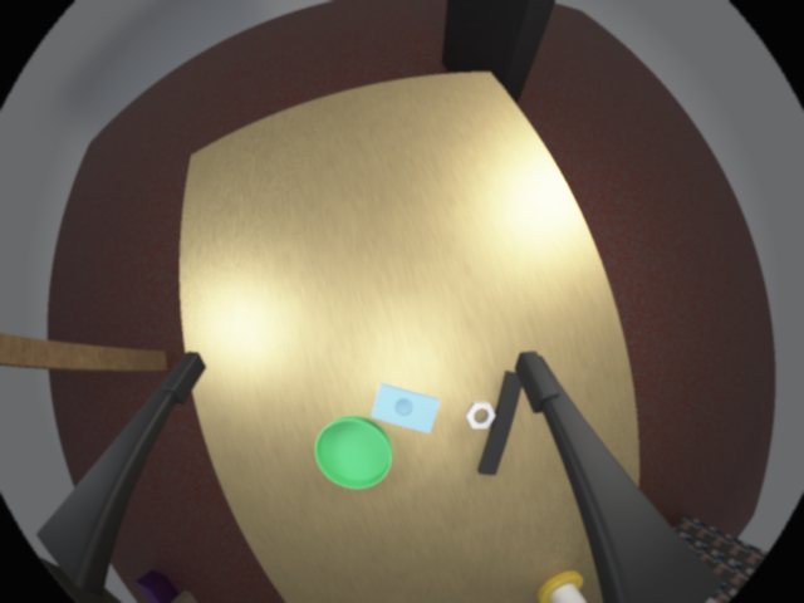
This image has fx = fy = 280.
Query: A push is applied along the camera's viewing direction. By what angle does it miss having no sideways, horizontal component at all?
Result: Roughly 10 degrees.
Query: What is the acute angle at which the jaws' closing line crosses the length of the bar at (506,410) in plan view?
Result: Roughly 75 degrees.
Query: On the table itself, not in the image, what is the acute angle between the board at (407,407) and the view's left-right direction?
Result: Roughly 16 degrees.
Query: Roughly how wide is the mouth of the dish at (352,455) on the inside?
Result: Roughly 9 centimeters.
